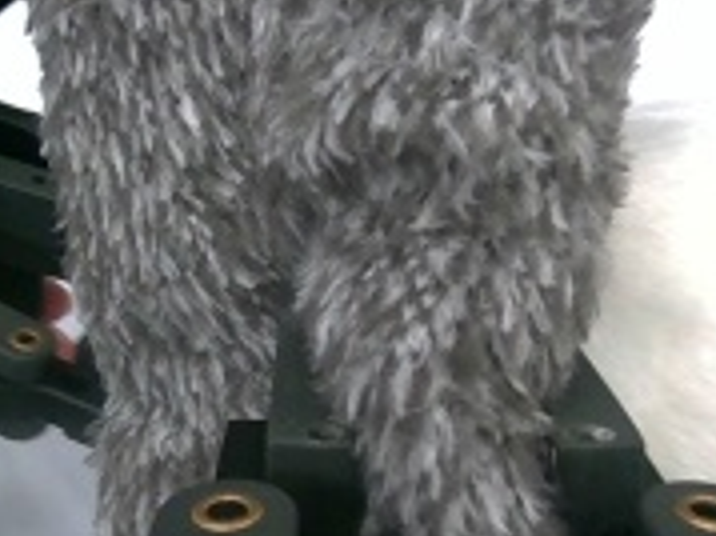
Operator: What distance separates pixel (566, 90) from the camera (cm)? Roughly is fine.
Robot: 8 centimetres
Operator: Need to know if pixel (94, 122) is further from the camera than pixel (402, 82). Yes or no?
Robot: Yes
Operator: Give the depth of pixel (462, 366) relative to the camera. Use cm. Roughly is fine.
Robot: 8 centimetres
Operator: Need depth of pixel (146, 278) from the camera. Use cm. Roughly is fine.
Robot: 11 centimetres
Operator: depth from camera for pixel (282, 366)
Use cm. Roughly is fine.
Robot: 9 centimetres
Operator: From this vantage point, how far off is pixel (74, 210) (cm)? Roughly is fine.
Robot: 11 centimetres
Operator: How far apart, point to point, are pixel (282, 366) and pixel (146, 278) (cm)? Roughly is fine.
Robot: 3 centimetres
